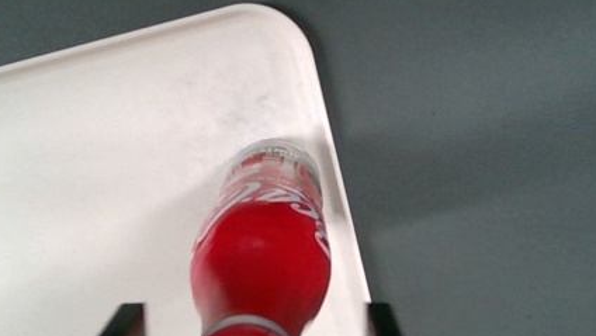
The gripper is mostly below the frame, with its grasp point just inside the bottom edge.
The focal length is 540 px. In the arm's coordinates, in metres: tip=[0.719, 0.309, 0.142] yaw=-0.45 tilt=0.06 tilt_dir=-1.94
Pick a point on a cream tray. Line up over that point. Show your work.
Cream tray: pixel (38, 198)
Where the gripper would land: (248, 327)
Error right in the image ~ -0.126 m
Error up in the image ~ -0.003 m
Image right, in the arm's axes = (cos(yaw), sin(yaw)) = (cos(-0.45), sin(-0.45)) = (0.900, -0.435)
Image up, in the arm's axes = (-sin(yaw), cos(yaw)) = (0.435, 0.900)
Move = error right * image right + error up * image up = -0.126 * (0.900, -0.435) + (-0.003) * (0.435, 0.900) = (-0.115, 0.052) m
New position = tip + move = (0.719, 0.309) + (-0.115, 0.052) = (0.604, 0.361) m
Distance to move = sqrt((-0.115)**2 + 0.052**2) = 0.126 m
Already lined up (within 0.02 m)? 0.126 >= 0.02, so no
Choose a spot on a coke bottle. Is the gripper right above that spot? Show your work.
Coke bottle: pixel (259, 269)
Where the gripper would land: (248, 327)
Error right in the image ~ 0.002 m
Error up in the image ~ 0.009 m
Image right, in the arm's axes = (cos(yaw), sin(yaw)) = (cos(-0.45), sin(-0.45)) = (0.900, -0.435)
Image up, in the arm's axes = (-sin(yaw), cos(yaw)) = (0.435, 0.900)
Move = error right * image right + error up * image up = 0.002 * (0.900, -0.435) + 0.009 * (0.435, 0.900) = (0.006, 0.007) m
New position = tip + move = (0.719, 0.309) + (0.006, 0.007) = (0.725, 0.316) m
Distance to move = sqrt(0.006**2 + 0.007**2) = 0.009 m
Lined up (within 0.02 m)? 0.009 < 0.02, so yes
